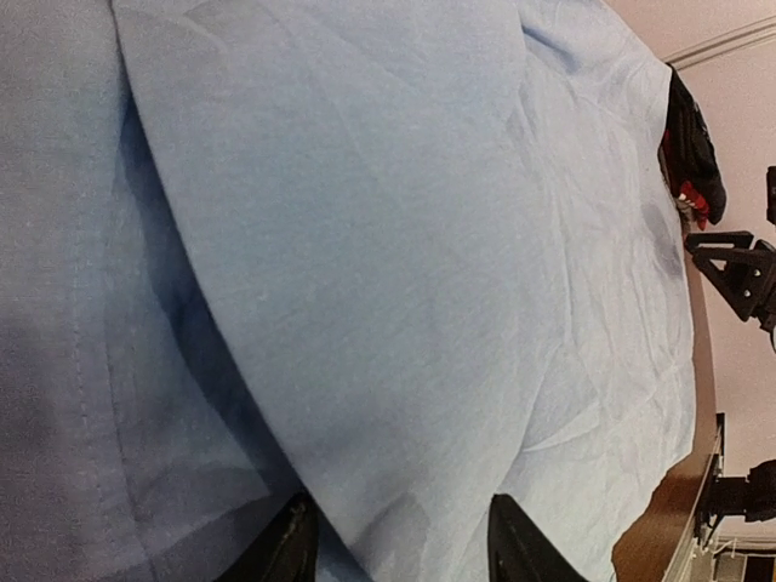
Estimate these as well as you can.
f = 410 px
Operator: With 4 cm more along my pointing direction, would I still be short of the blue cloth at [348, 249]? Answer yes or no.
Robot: Yes.
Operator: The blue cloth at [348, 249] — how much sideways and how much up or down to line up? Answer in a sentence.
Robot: Aligning the claw with the blue cloth at [348, 249] in the gripper's own frame takes 1.6 cm left and 5.3 cm up.
